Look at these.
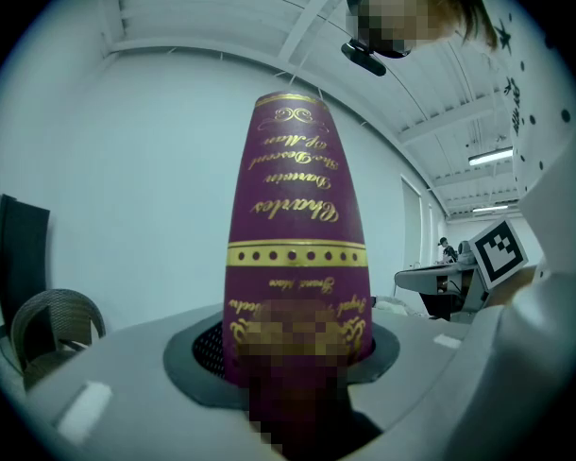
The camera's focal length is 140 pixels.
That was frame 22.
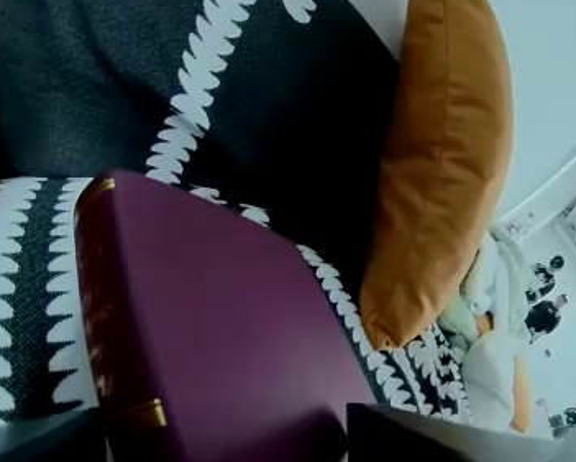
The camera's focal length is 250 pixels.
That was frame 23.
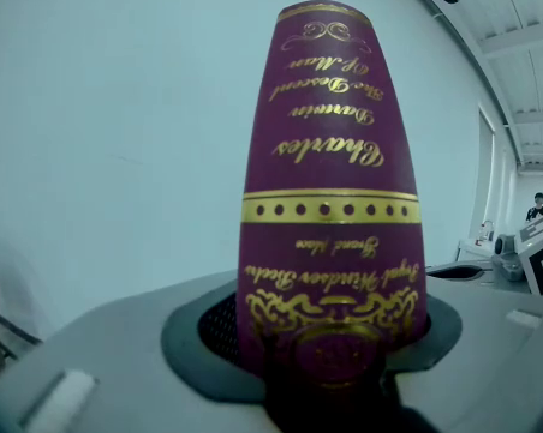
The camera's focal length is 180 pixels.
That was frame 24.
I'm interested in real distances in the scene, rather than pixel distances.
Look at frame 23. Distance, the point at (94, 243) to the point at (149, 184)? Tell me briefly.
Close to 3.6 centimetres.
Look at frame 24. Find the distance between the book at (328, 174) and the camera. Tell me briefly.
Maybe 5.7 centimetres.
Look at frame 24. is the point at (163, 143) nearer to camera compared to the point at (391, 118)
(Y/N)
N
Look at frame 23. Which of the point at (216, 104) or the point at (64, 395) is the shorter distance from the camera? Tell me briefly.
Going with the point at (64, 395).
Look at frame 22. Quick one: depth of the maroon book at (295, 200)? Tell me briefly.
6.5 centimetres.
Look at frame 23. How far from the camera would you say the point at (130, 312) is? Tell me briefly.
About 5.7 centimetres from the camera.
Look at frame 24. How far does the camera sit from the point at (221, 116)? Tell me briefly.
Somewhere near 48.1 centimetres.
